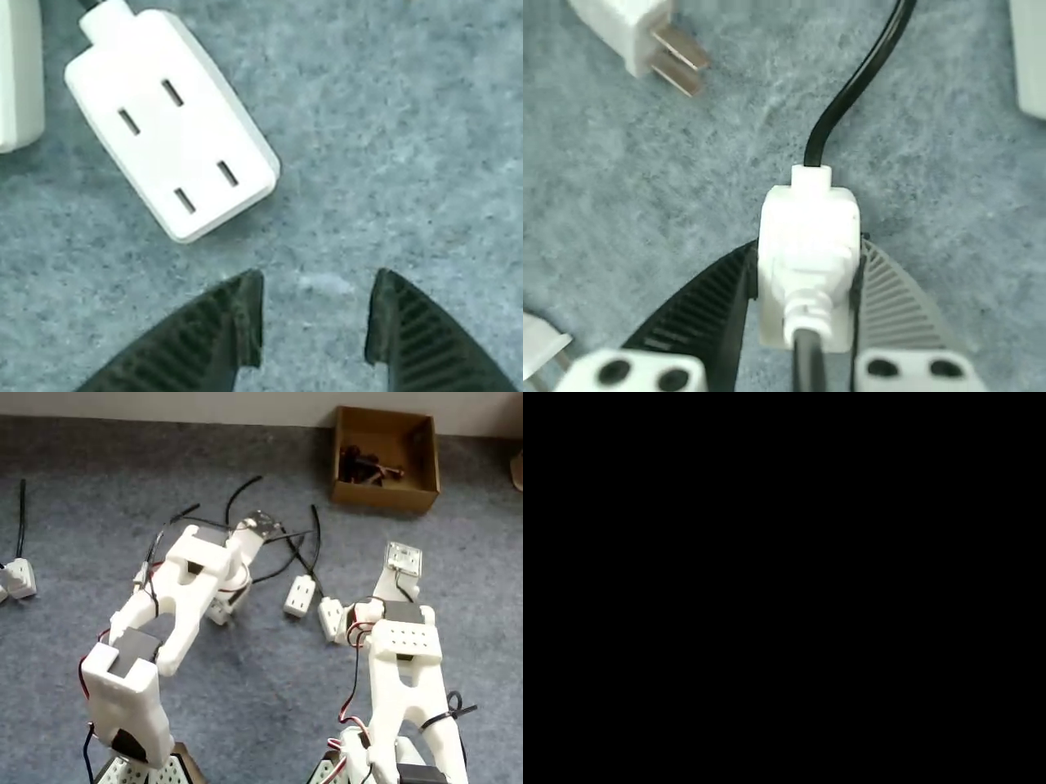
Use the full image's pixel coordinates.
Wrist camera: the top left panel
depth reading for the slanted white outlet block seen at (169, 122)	13.5 centimetres.
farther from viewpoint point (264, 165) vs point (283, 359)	Point (283, 359).
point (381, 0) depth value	14.0 centimetres.
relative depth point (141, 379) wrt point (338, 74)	-4.9 centimetres.
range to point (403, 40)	14.1 centimetres.
